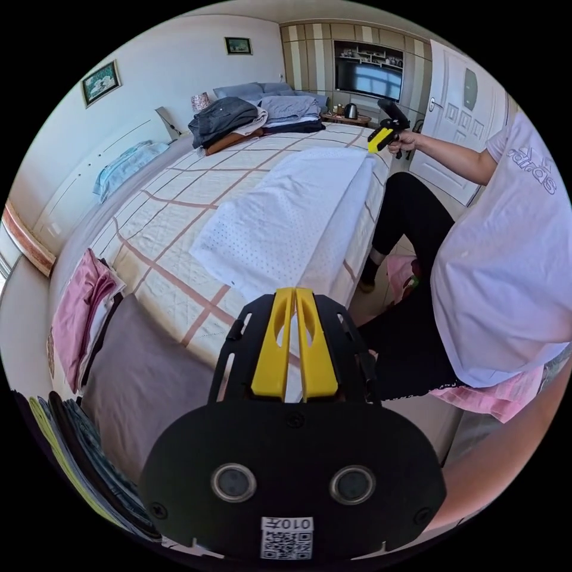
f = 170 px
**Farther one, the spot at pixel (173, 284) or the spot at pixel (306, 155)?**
The spot at pixel (306, 155) sits farther back.

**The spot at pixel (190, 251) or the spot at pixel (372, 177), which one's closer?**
The spot at pixel (190, 251), it seems.

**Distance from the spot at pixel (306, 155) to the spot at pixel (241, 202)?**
322 mm or so.

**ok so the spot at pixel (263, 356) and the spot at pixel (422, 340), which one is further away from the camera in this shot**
The farther one is the spot at pixel (422, 340).

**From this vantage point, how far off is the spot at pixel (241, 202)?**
319 mm.

